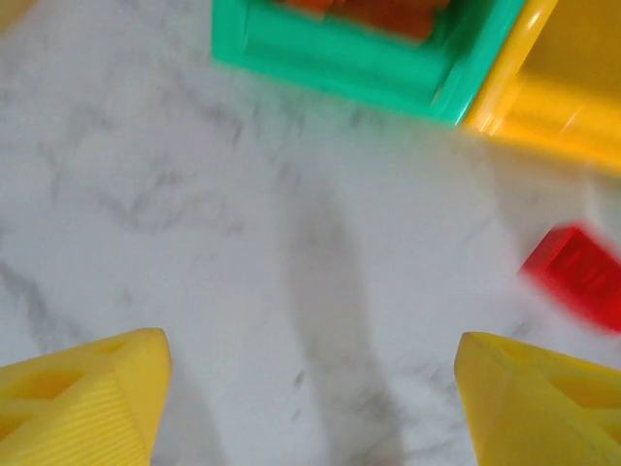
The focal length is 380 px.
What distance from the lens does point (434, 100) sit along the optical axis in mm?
172

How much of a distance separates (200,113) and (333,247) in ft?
0.326

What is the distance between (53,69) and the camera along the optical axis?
0.648 feet

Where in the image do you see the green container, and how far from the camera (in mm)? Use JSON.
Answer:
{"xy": [340, 58], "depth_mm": 169}

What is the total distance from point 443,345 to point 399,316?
0.027 meters

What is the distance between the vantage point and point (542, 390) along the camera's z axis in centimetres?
6.4

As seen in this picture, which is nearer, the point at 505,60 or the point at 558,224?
the point at 505,60

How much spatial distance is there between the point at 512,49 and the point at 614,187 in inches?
4.65

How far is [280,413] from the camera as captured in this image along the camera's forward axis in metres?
0.183

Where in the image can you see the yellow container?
[572, 87]

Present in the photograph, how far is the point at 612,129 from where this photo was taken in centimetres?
17.0

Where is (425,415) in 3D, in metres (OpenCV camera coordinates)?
(0.058, 0.091, 0.188)

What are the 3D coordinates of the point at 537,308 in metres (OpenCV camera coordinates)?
(0.121, 0.041, 0.199)

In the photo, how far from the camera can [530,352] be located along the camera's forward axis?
0.256 ft

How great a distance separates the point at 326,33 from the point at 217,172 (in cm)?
8.4

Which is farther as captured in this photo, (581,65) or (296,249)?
(581,65)

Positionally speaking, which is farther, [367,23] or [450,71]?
[367,23]

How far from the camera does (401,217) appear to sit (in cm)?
20.0

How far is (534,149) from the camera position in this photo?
0.693 feet
